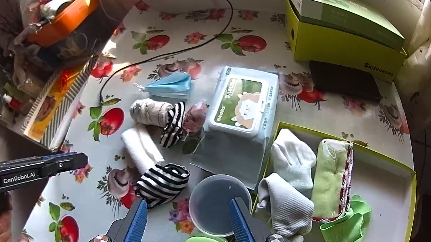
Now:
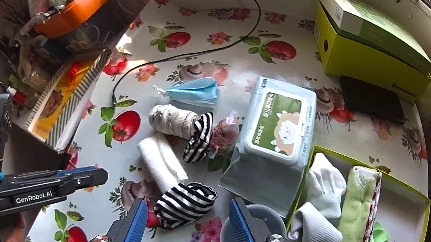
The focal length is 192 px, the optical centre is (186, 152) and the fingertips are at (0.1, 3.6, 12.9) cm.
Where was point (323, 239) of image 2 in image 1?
[293, 207]
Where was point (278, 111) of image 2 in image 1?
[239, 92]
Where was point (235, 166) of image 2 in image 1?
[202, 144]
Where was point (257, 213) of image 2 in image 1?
[222, 183]
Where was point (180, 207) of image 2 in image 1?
[156, 185]
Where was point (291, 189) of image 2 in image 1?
[255, 160]
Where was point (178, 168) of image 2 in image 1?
[155, 152]
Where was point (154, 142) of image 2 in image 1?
[134, 132]
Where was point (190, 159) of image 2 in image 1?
[165, 144]
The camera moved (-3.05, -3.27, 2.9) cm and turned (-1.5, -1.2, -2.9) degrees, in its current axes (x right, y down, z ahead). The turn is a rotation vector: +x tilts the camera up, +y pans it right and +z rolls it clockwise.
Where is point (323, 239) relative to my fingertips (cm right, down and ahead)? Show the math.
Match in image 1: (293, 207)
Lens distortion: too large to triangulate
Estimated depth: about 15.4 cm
Right of the camera: about 14.9 cm
Down from the camera: about 9.6 cm
From the fingertips = (right, down, depth) - fingertips = (14.9, 9.6, 15.4) - (0.1, 3.6, 12.9) = (14.8, 6.0, 2.5) cm
Between the fingers? no
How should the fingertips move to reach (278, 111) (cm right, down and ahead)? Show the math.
Match in image 1: (239, 92)
Lens distortion: too large to triangulate
Estimated depth: about 20.9 cm
Right of the camera: about 11.0 cm
Down from the camera: about -5.0 cm
From the fingertips = (right, down, depth) - fingertips = (11.0, -5.0, 20.9) - (0.1, 3.6, 12.9) = (10.9, -8.6, 8.0) cm
Between the fingers? no
